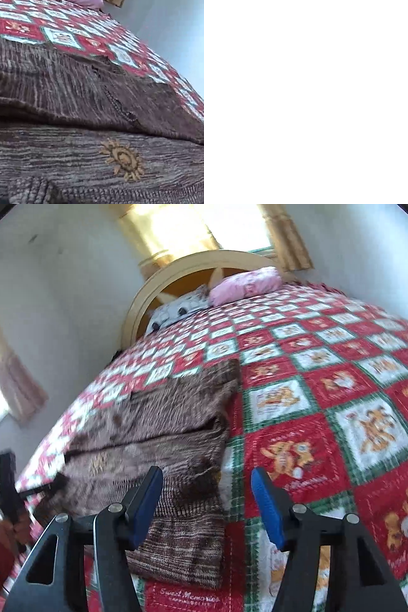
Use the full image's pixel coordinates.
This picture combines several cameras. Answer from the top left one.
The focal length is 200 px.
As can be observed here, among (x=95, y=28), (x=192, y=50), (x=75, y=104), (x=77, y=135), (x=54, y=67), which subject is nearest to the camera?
(x=77, y=135)

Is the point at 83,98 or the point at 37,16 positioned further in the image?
the point at 37,16

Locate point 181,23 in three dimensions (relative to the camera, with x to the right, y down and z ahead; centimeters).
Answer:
(83.5, -80.4, 180.5)

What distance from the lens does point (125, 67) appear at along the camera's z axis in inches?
19.18

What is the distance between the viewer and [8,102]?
0.15m

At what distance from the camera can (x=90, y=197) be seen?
0.14 metres

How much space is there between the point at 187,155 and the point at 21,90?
242 mm

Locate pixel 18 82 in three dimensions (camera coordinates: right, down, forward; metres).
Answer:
(-0.081, -0.022, 0.188)

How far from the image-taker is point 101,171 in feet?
0.55

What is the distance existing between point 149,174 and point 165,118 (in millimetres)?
150

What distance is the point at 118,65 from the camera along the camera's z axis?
41.7cm

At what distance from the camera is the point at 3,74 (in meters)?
0.18

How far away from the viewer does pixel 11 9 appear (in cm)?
52.3

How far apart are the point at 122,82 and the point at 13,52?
0.19 metres

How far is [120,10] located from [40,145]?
209.6cm

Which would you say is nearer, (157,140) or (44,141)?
(44,141)

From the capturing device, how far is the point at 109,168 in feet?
0.58
